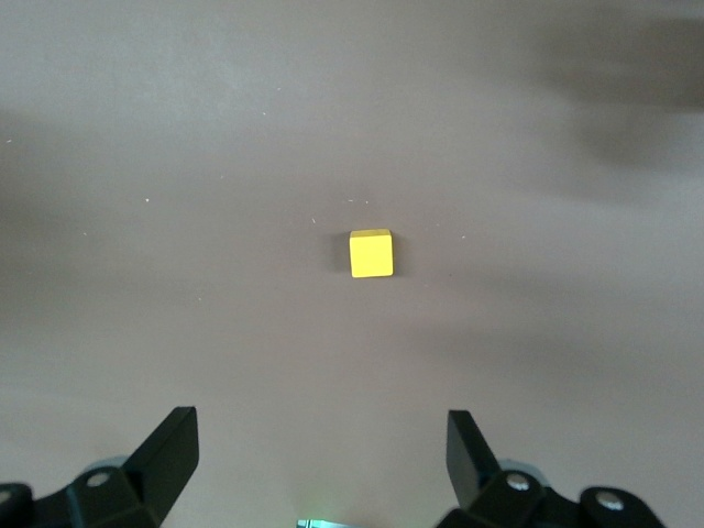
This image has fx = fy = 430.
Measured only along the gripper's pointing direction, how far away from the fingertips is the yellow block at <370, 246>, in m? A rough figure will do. 0.34 metres
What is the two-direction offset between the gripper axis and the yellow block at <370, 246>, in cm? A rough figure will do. 3 centimetres to the right; 4 centimetres up
